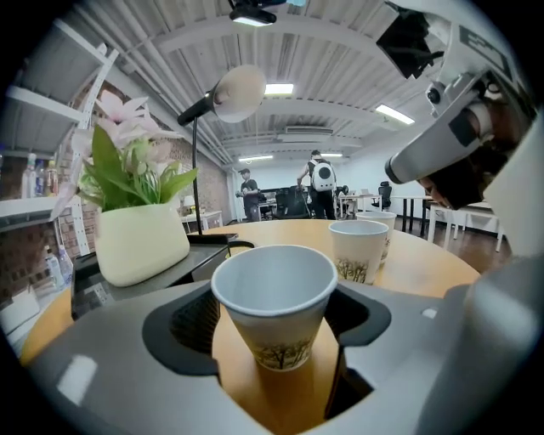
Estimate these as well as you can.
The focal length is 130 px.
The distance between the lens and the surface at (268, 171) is 466 cm.
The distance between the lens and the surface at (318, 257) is 10 cm.
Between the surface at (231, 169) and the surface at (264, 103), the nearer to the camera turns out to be the surface at (264, 103).
